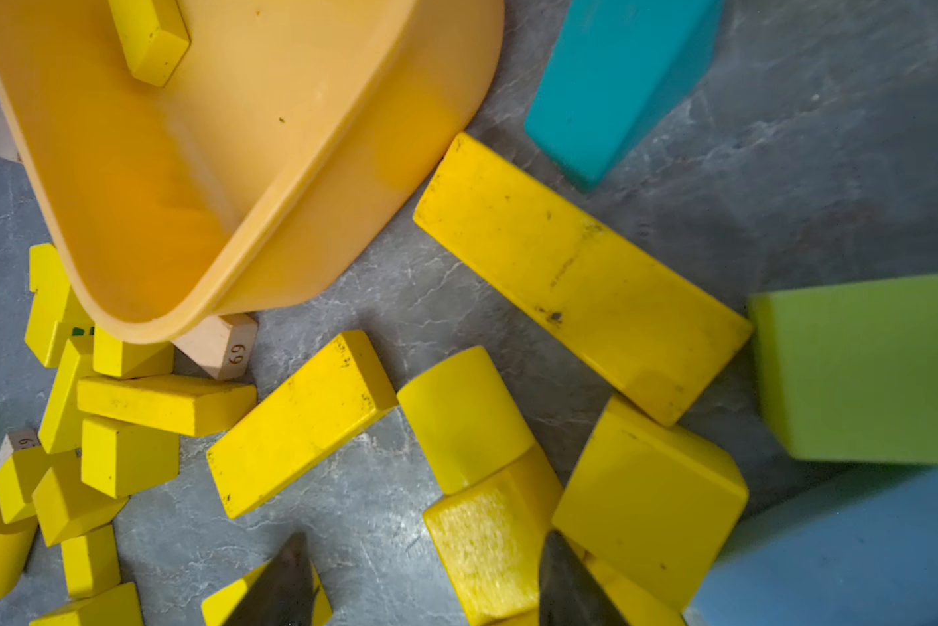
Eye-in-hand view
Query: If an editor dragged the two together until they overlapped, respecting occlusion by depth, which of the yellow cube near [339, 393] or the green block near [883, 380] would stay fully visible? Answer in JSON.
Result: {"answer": "the green block"}
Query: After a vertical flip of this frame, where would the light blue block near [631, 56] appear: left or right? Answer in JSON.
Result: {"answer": "right"}
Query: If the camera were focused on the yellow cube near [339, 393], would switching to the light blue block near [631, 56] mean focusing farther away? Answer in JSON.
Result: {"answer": "no"}
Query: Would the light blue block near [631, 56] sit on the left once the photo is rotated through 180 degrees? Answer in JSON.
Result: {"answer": "yes"}
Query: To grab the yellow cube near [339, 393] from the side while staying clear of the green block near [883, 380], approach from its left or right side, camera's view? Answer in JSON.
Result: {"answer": "left"}
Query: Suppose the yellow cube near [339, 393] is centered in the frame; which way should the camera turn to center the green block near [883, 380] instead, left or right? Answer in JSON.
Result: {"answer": "right"}
